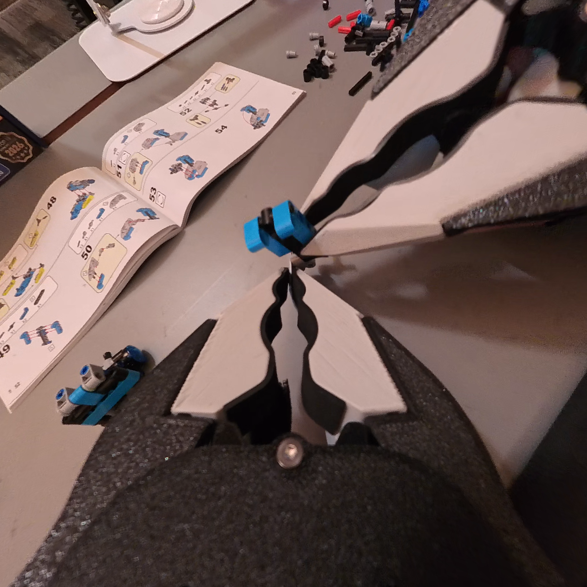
Checking the manual at (152,190) against the desk at (444,317), the one with less depth is the desk.
In camera coordinates, the small blue sub-build at (98,387) has a depth of 13.9 centimeters.
In this photo, of the spot at pixel (189,85) and the spot at pixel (327,183), the more distant one is the spot at pixel (189,85).
In camera coordinates, the spot at pixel (264,271) has a depth of 18.9 centimeters.
